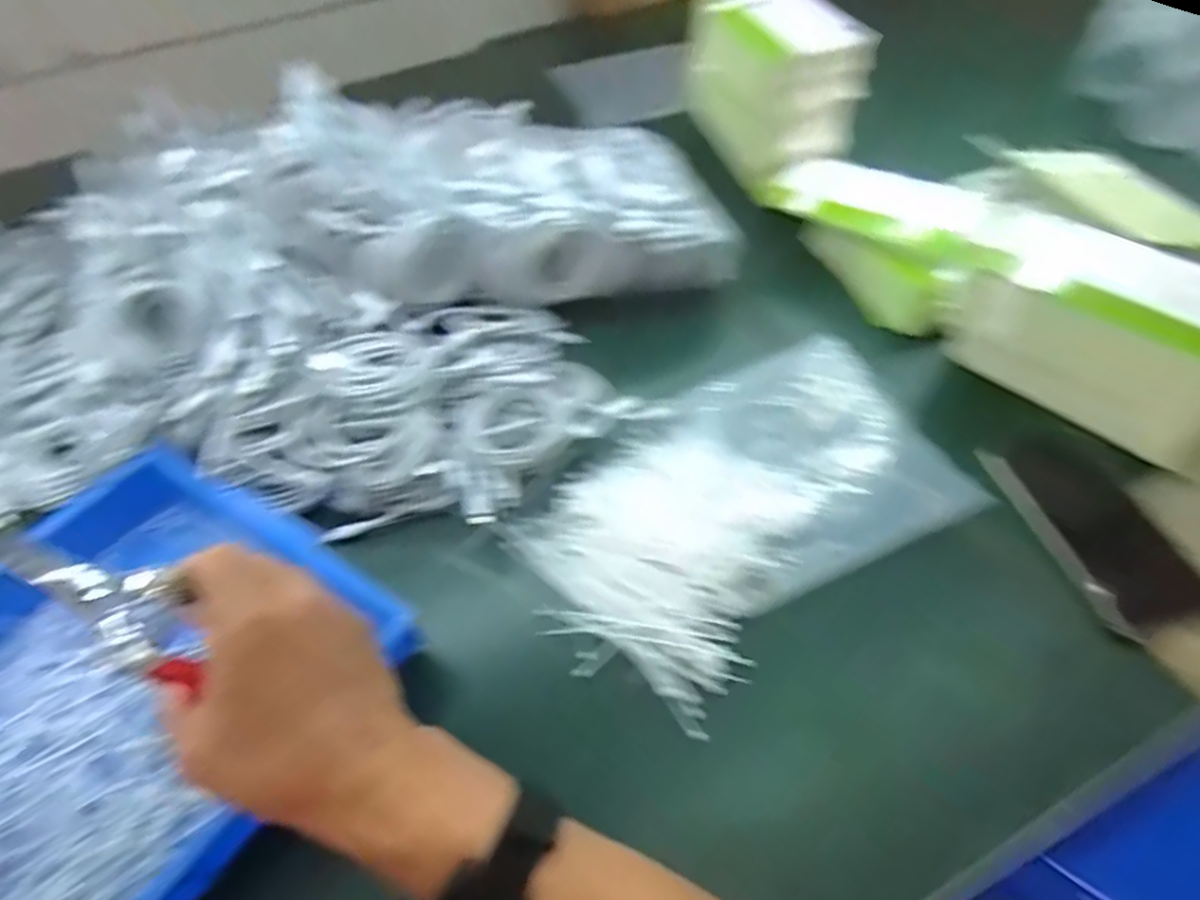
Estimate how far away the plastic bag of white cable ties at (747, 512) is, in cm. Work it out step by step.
Opposite edges: (572, 674), (894, 407)
Physical size ≈ 31.1 cm
Size in the image = √((894 - 572)² + (674 - 407)²) = 418 px
Focal length ≈ 640 px
Distance = focal length × physical size / size in the image = 640 × 31.1 / 418 = 47.6 cm
